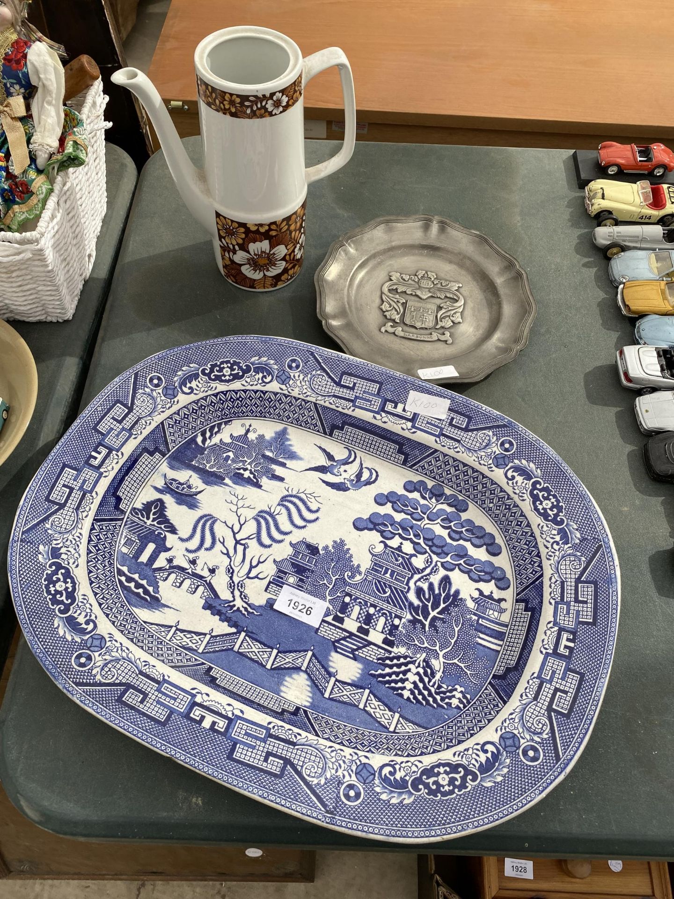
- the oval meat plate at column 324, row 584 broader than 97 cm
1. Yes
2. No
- 2. No
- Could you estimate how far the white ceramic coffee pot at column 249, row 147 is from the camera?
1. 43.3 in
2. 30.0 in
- 2. 30.0 in
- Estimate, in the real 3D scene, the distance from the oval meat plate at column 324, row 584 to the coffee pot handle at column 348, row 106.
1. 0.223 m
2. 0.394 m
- 2. 0.394 m
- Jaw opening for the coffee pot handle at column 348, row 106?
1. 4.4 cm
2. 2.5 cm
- 1. 4.4 cm
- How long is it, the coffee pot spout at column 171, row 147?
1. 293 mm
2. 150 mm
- 2. 150 mm
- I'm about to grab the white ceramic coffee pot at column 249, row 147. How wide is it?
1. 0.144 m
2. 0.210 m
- 2. 0.210 m
